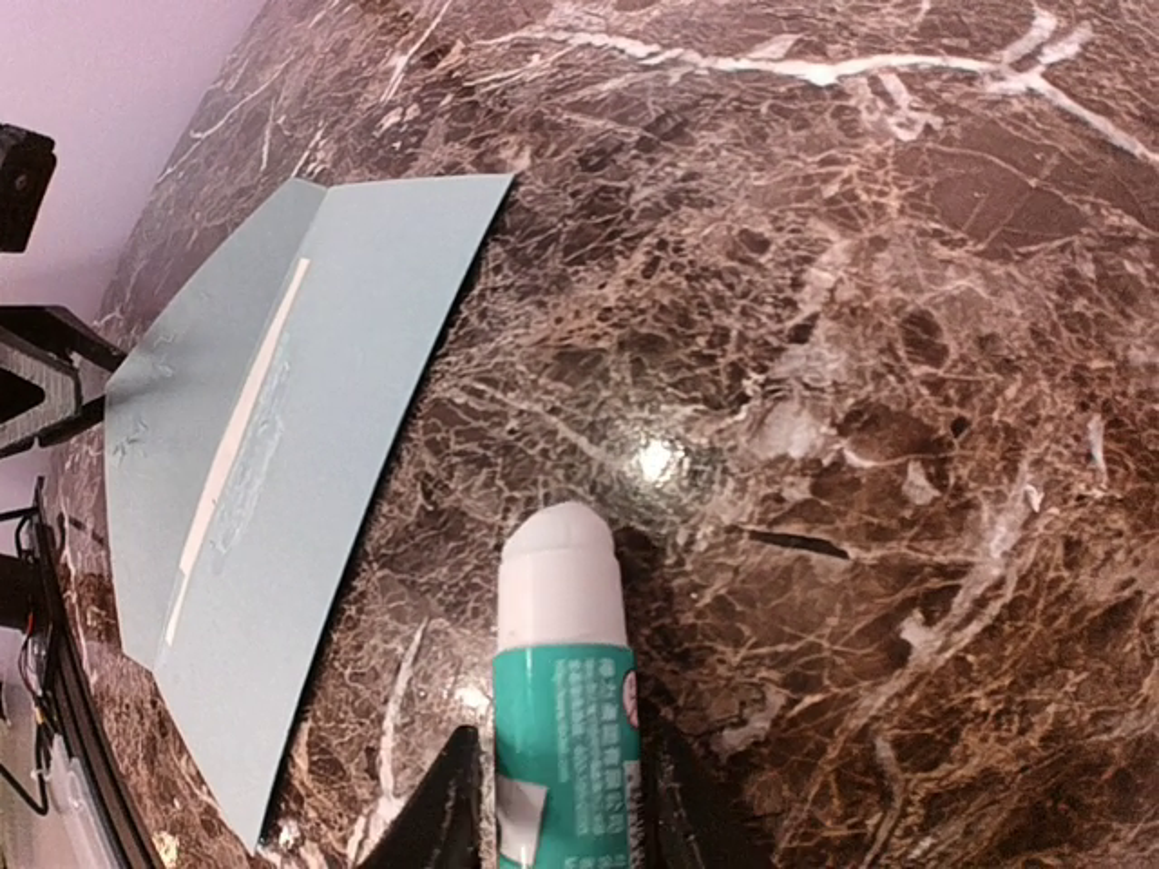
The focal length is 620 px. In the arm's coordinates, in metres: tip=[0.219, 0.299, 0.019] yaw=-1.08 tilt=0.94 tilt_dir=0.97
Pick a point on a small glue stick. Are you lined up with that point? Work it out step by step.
Small glue stick: pixel (569, 786)
Where the gripper would land, going straight down: (565, 750)
Error right in the picture ≈ 0.008 m
Error up in the picture ≈ -0.003 m
Picture right, in the arm's axes = (cos(yaw), sin(yaw)) = (cos(-1.08), sin(-1.08)) = (0.471, -0.882)
Picture up, in the arm's axes = (-sin(yaw), cos(yaw)) = (0.882, 0.471)
Move = error right × picture right + error up × picture up = 0.008 × (0.471, -0.882) + (-0.003) × (0.882, 0.471) = (0.001, -0.008) m
Goal = tip + move = (0.219, 0.299) + (0.001, -0.008) = (0.220, 0.291) m
Distance to move = √(0.001² + (-0.008)²) = 0.008 m
Lined up (within 0.02 m)? 0.008 < 0.02, so yes
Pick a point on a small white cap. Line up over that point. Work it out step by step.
Small white cap: pixel (562, 598)
Where the gripper would land, going straight down: (565, 750)
Error right in the picture ≈ 0.005 m
Error up in the picture ≈ 0.026 m
Picture right, in the arm's axes = (cos(yaw), sin(yaw)) = (cos(-1.08), sin(-1.08)) = (0.471, -0.882)
Picture up, in the arm's axes = (-sin(yaw), cos(yaw)) = (0.882, 0.471)
Move = error right × picture right + error up × picture up = 0.005 × (0.471, -0.882) + 0.026 × (0.882, 0.471) = (0.025, 0.008) m
Goal = tip + move = (0.219, 0.299) + (0.025, 0.008) = (0.244, 0.307) m
Distance to move = √(0.025² + 0.008²) = 0.026 m
Lined up before the move (within 0.02 m)? 0.026 ≥ 0.02, so no
